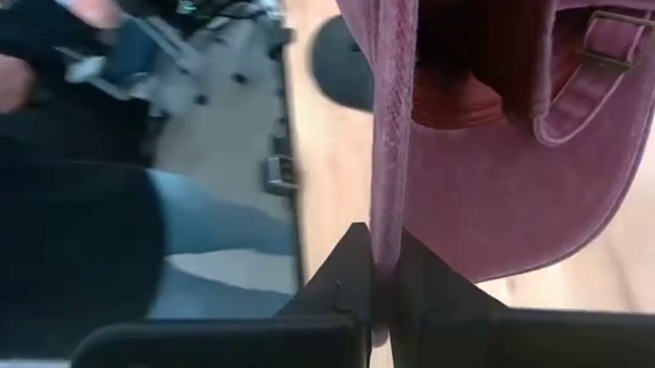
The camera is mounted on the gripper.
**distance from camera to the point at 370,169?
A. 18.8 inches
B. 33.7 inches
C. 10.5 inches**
A. 18.8 inches

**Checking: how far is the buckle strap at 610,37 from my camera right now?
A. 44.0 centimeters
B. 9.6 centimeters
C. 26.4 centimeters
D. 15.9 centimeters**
D. 15.9 centimeters

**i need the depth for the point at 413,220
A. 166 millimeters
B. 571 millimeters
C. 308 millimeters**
A. 166 millimeters

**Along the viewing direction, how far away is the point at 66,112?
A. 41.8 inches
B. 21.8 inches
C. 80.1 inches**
C. 80.1 inches

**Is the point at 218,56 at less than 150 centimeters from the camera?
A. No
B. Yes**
A. No

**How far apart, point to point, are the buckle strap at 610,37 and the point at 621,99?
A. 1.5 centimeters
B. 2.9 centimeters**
B. 2.9 centimeters

